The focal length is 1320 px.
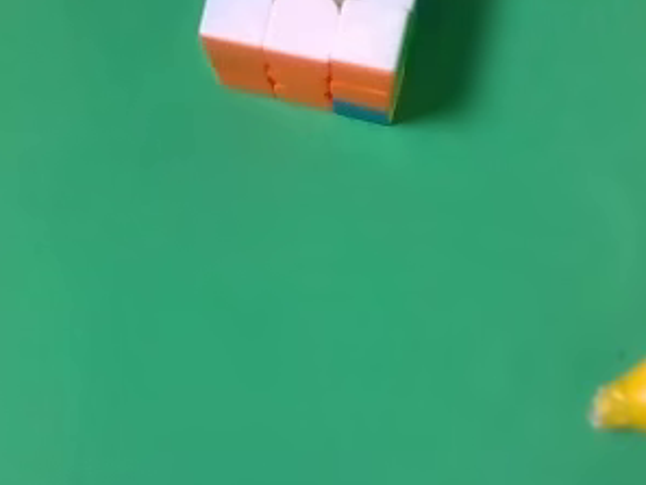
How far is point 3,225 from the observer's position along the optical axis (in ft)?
1.359

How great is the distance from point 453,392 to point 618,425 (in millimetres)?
50

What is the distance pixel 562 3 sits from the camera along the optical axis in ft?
1.379

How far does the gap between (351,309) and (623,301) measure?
83 mm

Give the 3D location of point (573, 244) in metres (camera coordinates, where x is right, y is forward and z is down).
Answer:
(0.077, 0.410, 0.001)

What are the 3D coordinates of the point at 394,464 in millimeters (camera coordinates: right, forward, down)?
(22, 402, 68)

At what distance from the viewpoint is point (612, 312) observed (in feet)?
1.335

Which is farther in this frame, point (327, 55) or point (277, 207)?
point (277, 207)

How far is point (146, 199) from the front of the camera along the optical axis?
0.415 meters

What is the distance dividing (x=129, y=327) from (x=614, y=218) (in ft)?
0.504

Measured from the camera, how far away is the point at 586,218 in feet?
1.349

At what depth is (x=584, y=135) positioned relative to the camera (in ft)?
1.360

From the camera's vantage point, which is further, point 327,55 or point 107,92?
point 107,92

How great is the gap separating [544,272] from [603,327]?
24 millimetres

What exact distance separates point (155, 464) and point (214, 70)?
4.91 inches

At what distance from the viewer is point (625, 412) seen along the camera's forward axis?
0.382 metres

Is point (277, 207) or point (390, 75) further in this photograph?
point (277, 207)

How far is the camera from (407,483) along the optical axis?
0.401m

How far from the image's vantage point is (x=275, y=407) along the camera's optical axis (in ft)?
1.328

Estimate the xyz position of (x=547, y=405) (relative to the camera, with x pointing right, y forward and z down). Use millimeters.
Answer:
(68, 403, 50)

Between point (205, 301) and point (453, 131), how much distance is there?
0.309 ft
